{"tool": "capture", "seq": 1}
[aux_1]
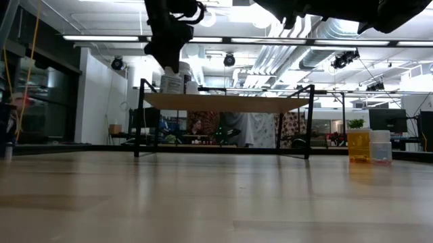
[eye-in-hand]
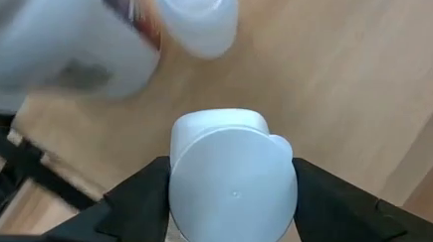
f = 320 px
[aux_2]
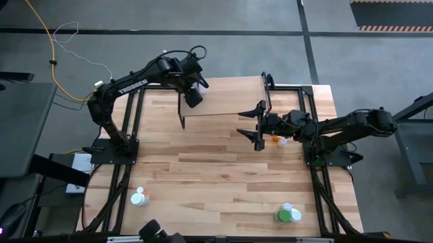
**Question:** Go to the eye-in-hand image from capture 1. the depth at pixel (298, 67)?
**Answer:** The camera is 18.4 centimetres from pixel (298, 67).

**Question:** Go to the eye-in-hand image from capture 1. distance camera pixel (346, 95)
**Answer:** Its depth is about 18.2 centimetres.

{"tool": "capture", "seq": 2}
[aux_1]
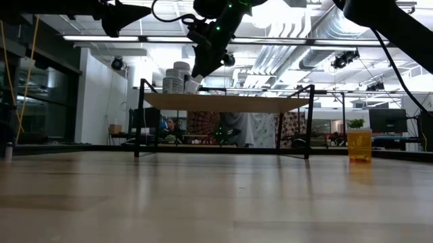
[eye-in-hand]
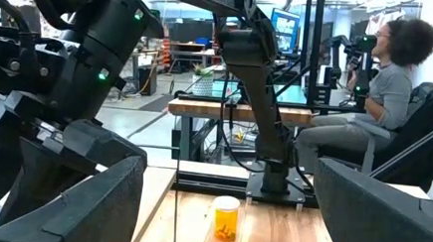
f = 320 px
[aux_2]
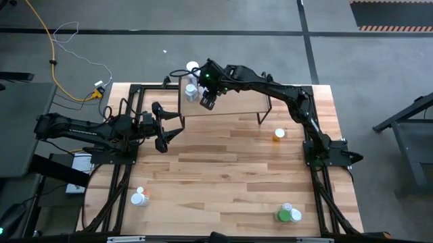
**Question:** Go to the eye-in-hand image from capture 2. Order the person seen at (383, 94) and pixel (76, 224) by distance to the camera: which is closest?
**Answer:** Pixel (76, 224), it seems.

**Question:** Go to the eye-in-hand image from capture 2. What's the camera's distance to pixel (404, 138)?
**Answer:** Depth: 163.8 centimetres.

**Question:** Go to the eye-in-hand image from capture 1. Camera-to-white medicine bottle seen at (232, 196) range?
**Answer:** It's roughly 9.4 centimetres from the lens.

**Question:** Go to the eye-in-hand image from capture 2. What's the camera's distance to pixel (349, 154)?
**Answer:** That's 177.1 centimetres.

